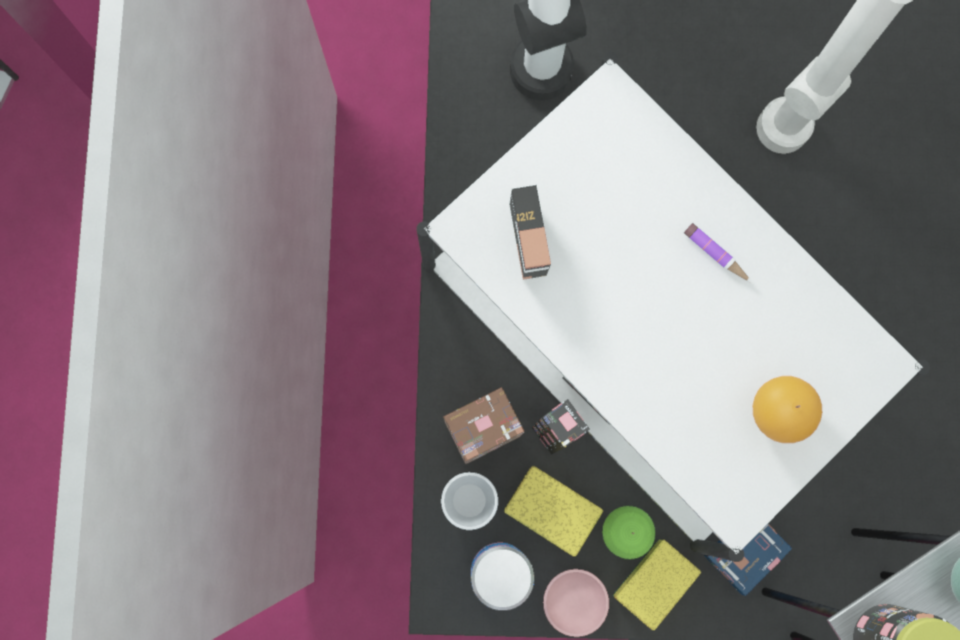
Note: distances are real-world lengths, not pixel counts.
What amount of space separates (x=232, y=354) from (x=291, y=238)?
48.5 centimetres

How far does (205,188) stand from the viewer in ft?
4.18

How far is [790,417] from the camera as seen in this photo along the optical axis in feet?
3.81

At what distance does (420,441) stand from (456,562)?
161 mm

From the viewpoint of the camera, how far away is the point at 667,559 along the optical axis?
1373 millimetres

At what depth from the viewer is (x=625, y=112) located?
1281 mm

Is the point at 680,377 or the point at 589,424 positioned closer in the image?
the point at 680,377

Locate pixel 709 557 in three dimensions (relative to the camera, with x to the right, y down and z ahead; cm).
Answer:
(29.0, 30.0, 138.4)

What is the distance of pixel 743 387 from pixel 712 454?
84mm

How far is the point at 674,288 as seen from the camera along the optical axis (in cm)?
124.9

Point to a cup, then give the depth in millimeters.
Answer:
[469,501], 1412 millimeters

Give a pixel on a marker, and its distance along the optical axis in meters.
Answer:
[715,251], 1.240 meters

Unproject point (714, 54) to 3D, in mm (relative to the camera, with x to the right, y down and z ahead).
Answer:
(325, -367, 1517)

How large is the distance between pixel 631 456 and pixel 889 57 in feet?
2.18

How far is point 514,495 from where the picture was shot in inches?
54.54

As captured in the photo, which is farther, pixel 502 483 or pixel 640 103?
pixel 502 483

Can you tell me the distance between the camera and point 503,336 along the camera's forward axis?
143.9 centimetres

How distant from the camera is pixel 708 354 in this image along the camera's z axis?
1237 millimetres

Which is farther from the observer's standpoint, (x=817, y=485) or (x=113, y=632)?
(x=817, y=485)
